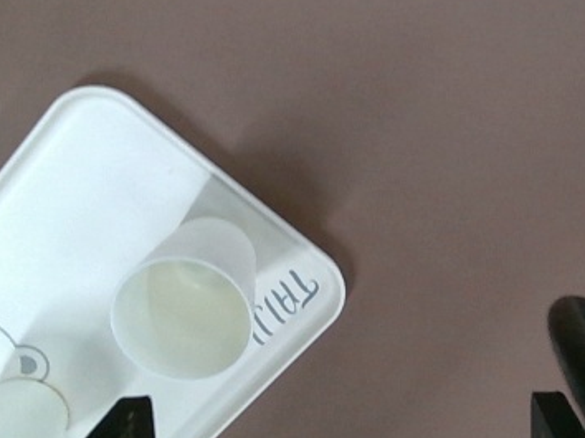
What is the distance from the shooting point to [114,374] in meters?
0.474

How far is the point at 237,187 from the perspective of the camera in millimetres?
409

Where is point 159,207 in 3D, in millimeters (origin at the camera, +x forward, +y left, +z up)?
(423, 83, 8)

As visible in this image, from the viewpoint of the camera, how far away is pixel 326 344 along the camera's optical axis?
0.456 meters

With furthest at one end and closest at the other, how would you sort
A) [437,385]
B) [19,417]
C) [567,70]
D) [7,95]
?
[437,385]
[19,417]
[7,95]
[567,70]

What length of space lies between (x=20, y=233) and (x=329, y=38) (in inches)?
9.24

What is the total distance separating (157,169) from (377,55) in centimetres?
15.3

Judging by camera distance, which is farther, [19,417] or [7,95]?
[19,417]

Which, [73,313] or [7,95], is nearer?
[7,95]

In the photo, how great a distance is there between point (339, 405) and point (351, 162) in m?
0.185

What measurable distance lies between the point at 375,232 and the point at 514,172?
9.8cm

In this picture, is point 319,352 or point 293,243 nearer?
point 293,243

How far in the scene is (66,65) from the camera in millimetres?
395

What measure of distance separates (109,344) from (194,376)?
11.5 cm

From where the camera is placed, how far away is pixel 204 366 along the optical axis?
375 mm

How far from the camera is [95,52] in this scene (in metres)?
0.391

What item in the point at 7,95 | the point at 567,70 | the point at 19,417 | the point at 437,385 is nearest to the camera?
the point at 567,70

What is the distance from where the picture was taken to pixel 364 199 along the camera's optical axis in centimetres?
41.2

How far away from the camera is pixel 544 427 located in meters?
0.130

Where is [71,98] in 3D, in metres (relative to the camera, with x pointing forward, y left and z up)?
(0.394, 0.129, 0.072)

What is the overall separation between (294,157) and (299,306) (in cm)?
10.5

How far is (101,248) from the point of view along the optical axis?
0.438 meters

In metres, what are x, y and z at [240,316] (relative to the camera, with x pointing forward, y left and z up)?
(0.386, 0.029, -0.056)
